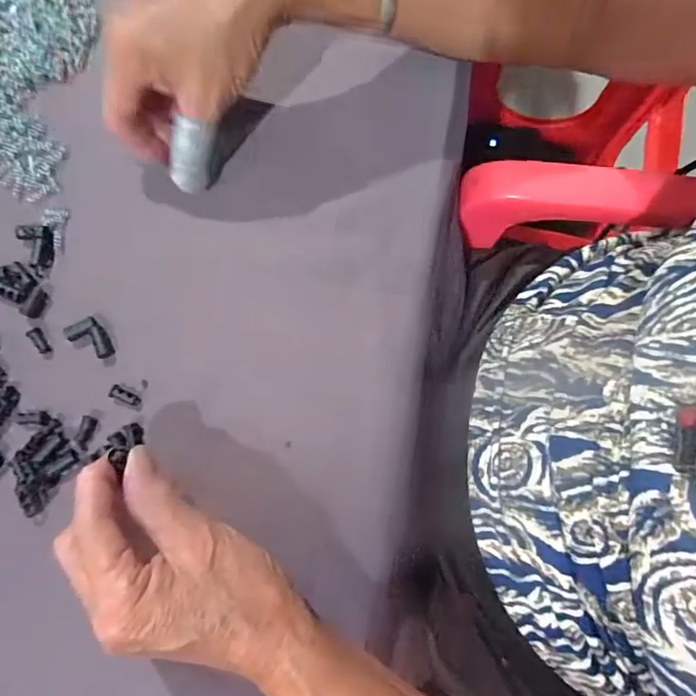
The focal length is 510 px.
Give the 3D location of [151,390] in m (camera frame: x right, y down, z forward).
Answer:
(-0.117, 0.025, 0.303)

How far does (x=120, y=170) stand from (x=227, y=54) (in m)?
0.117

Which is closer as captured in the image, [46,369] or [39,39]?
[46,369]

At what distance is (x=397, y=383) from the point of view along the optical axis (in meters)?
0.310

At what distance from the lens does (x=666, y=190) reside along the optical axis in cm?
35.0

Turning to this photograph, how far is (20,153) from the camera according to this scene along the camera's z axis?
334 mm

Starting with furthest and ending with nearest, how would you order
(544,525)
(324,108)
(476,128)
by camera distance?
1. (476,128)
2. (324,108)
3. (544,525)

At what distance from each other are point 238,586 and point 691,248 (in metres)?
0.264

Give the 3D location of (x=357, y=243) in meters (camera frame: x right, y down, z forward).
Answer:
(0.006, -0.066, 0.319)

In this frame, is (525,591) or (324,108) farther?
(324,108)

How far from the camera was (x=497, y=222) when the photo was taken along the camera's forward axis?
0.402m

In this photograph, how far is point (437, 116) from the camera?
378mm

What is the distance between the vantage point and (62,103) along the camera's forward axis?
344 mm

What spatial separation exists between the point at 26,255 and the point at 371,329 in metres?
0.221

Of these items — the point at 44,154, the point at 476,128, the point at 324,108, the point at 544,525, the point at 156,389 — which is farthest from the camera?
the point at 476,128

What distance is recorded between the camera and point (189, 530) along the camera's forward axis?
0.239 m

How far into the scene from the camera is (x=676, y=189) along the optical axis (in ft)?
1.145

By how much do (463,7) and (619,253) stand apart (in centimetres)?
18.0

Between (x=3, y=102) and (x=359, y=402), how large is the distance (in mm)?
310

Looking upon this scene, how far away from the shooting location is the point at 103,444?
11.46 inches

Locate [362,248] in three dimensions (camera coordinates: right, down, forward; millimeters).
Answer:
(9, -62, 319)

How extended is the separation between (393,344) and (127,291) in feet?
0.547
